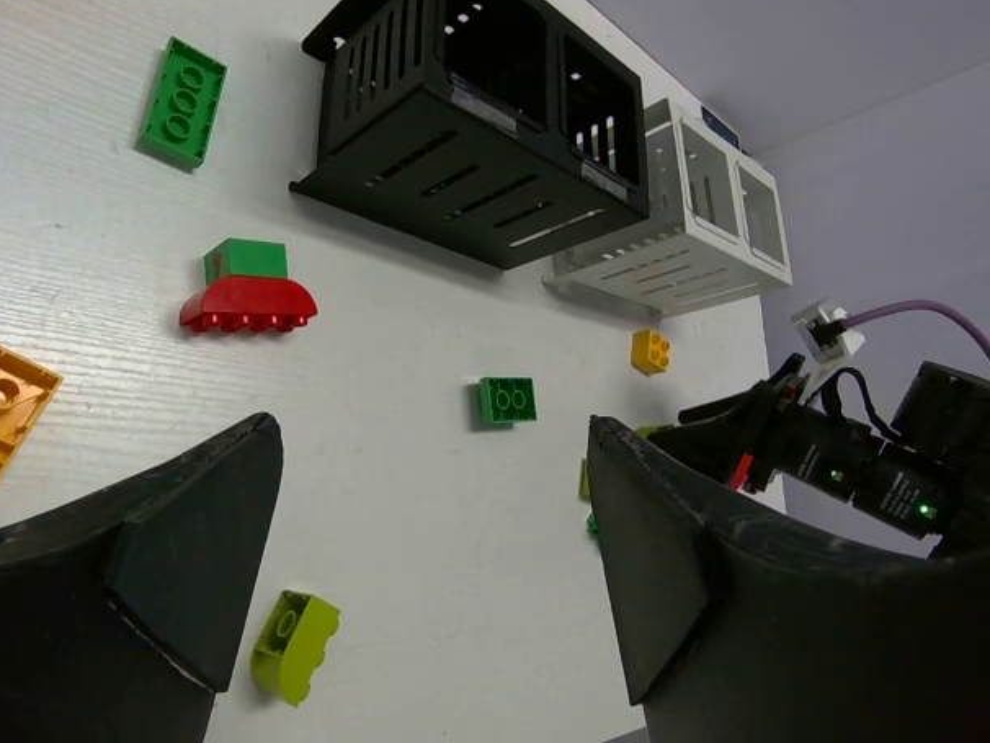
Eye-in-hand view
find the forward offset of the red arched lego at (236, 302) from the fingertips along the approach axis
1) 2.6 in
2) 5.5 in
2) 5.5 in
how far sideways is the small lime plastic brick at (301, 621) from the tool tip
1) 2.7 in right
2) 2.7 in left
2) 2.7 in left
Does the green lego at (178, 121) lie on the left-hand or right-hand side of the gripper?
1) right
2) left
2) left
Tell me whether the red arched lego at (236, 302) is left or right of the end effector.
1) right
2) left
2) left
